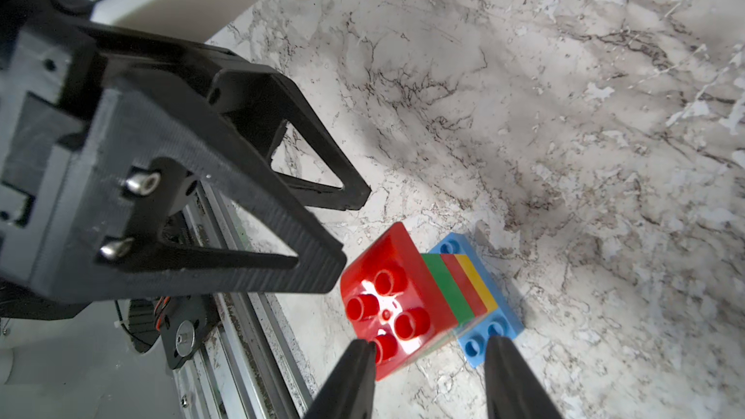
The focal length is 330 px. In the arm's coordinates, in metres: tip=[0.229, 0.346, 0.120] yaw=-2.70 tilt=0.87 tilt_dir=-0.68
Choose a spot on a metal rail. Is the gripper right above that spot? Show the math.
Metal rail: at (235, 339)
Where the gripper would land: (501, 324)
Offset right in the image ≈ -0.248 m
Offset up in the image ≈ -0.029 m
Image right, in the arm's axes = (cos(yaw), sin(yaw)) = (cos(-2.70), sin(-2.70)) = (-0.904, -0.427)
Image up, in the arm's axes = (-sin(yaw), cos(yaw)) = (0.427, -0.904)
Move = offset right * image right + offset up * image up = -0.248 * (-0.904, -0.427) + (-0.029) * (0.427, -0.904) = (0.212, 0.132) m
Goal = tip + move = (0.229, 0.346) + (0.212, 0.132) = (0.441, 0.478) m
Length of the move = sqrt(0.212^2 + 0.132^2) = 0.250 m
Lined up (within 0.02 m)? 0.250 >= 0.02, so no
